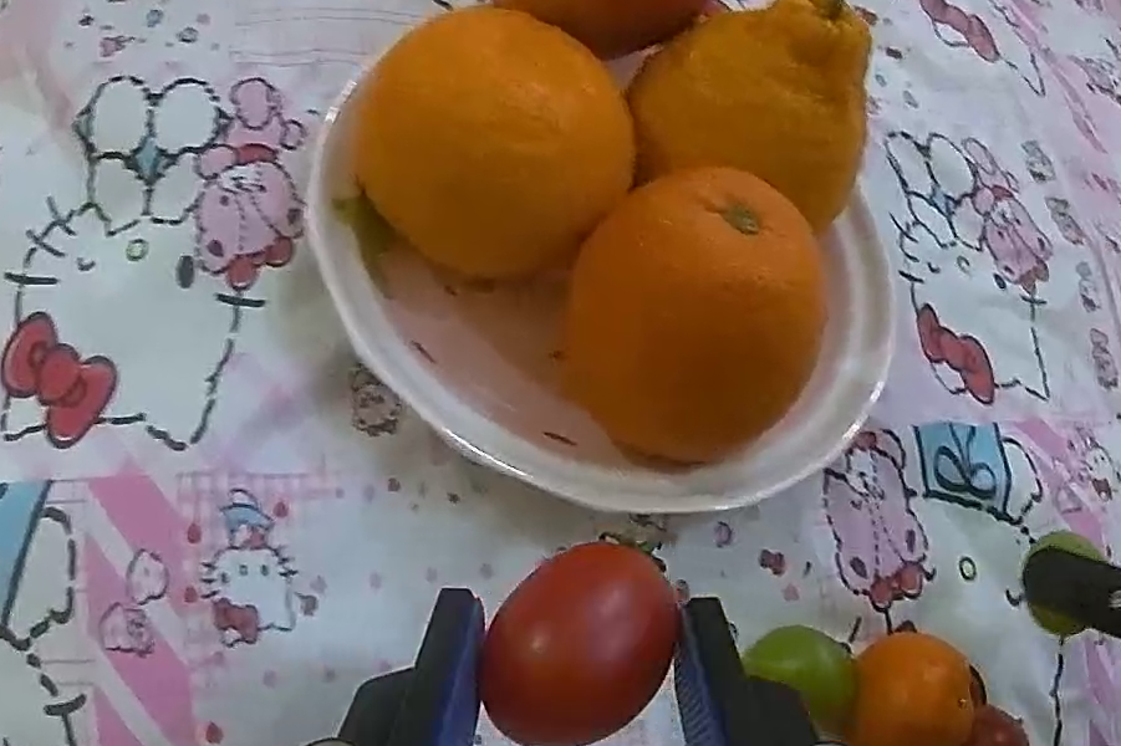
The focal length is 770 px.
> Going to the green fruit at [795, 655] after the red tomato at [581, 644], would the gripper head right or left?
Right.
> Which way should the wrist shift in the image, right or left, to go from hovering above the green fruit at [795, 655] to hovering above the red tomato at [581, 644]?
Left.
